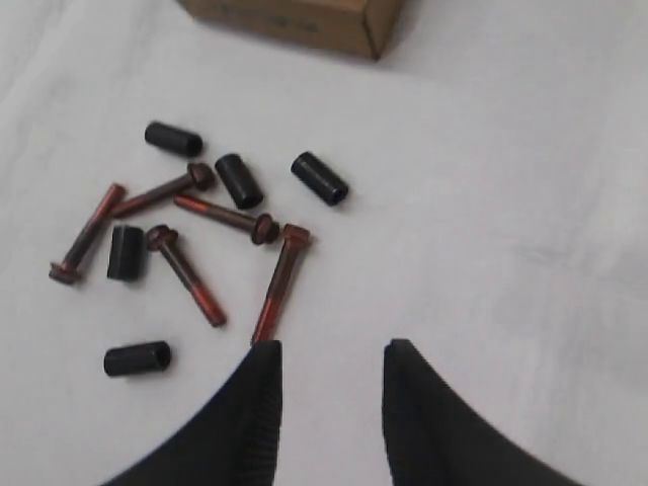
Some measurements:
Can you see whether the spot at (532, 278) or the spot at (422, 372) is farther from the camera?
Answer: the spot at (532, 278)
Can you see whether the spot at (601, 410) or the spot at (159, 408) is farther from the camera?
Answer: the spot at (159, 408)
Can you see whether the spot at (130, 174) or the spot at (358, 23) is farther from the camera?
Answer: the spot at (130, 174)
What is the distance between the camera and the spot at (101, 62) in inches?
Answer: about 14.9 inches
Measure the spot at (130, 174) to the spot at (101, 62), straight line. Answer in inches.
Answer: about 4.0 inches
